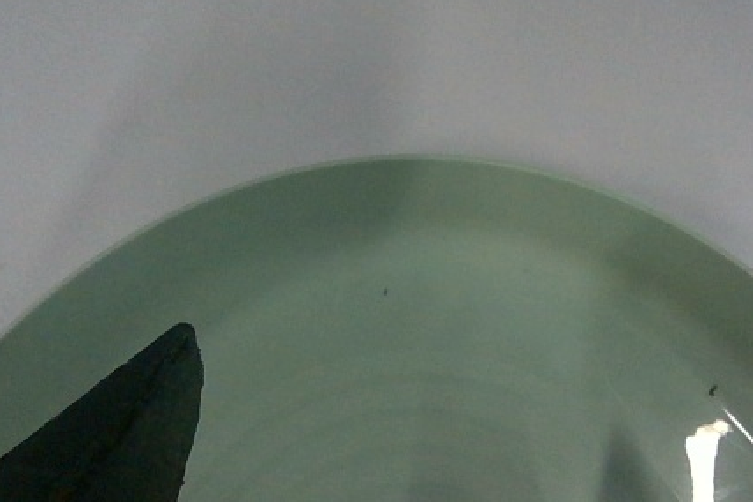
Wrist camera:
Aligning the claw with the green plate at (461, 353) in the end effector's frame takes 2 mm to the left and 28 mm down.
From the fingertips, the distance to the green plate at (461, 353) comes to 41 mm.
